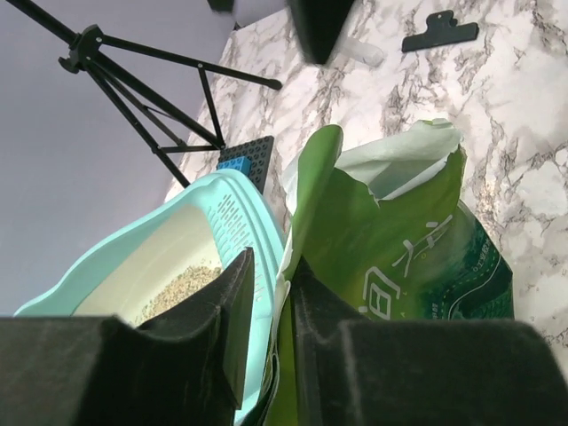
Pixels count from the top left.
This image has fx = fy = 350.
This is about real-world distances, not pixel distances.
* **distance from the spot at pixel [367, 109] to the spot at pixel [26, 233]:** 0.595 meters
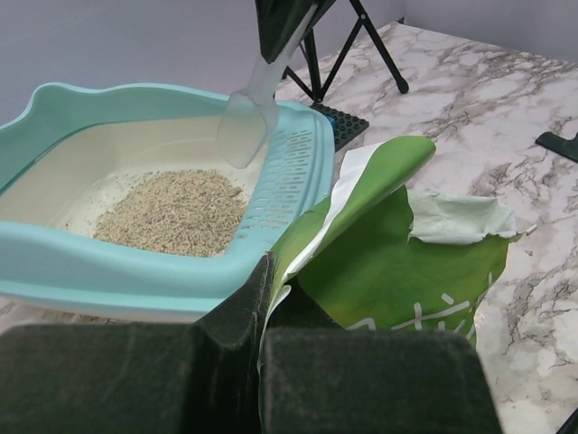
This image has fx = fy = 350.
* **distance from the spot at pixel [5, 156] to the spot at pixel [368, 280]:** 0.561 meters
